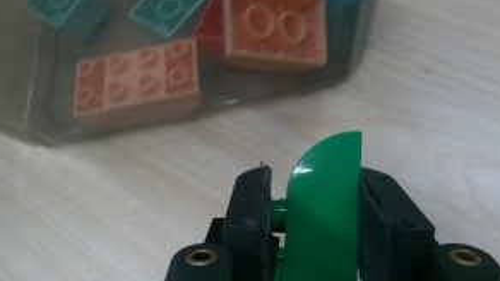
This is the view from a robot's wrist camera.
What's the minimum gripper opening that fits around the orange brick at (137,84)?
It measures about 3.6 centimeters.
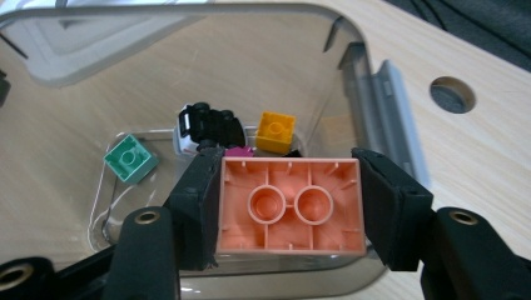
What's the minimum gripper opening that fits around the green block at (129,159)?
It measures about 3.5 centimeters.
